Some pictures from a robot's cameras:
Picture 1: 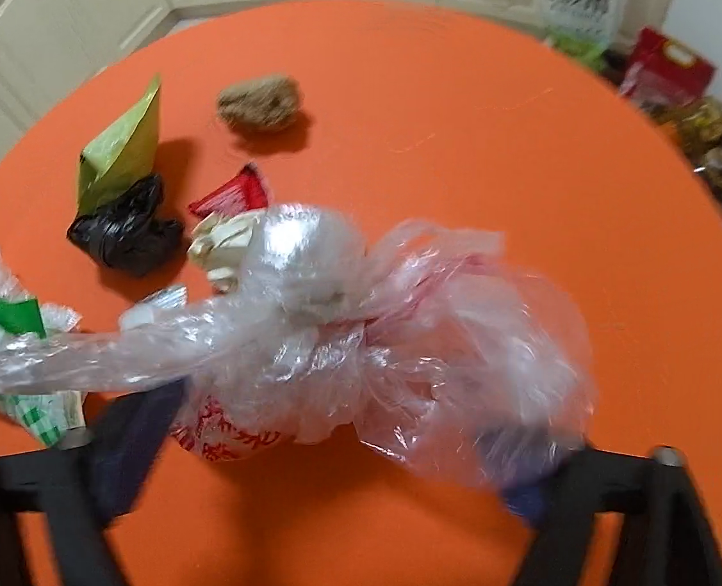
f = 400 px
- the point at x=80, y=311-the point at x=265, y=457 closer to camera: The point at x=265, y=457.
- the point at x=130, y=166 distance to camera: 14.6 centimeters.
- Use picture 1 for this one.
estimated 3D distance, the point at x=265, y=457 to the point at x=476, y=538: 8.1 centimeters.
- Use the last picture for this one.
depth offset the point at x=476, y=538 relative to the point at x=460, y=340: 3.3 centimeters.
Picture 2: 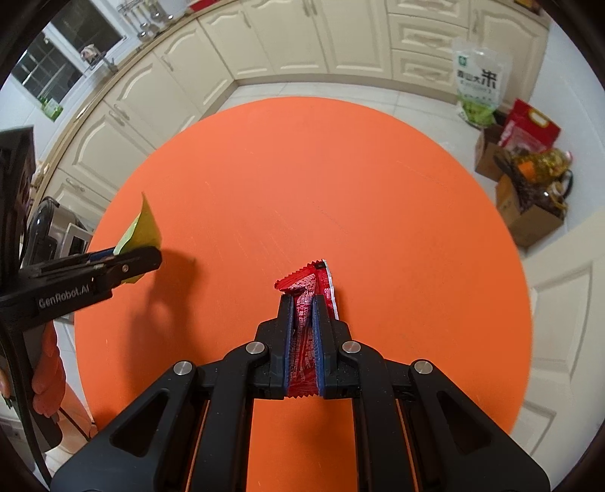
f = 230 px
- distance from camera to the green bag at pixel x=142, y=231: 15.6 centimeters.
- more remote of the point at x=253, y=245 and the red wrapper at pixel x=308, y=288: The point at x=253, y=245.
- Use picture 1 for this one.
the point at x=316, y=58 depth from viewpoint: 19.7 centimeters.
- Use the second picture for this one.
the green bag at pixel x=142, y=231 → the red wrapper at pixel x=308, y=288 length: 13.9 centimeters.
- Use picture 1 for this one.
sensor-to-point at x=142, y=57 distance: 22.5 centimeters.
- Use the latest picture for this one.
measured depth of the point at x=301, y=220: 17.1 centimeters.
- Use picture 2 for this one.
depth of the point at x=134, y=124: 96.6 centimeters.
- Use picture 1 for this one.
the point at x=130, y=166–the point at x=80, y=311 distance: 7.5 centimeters.
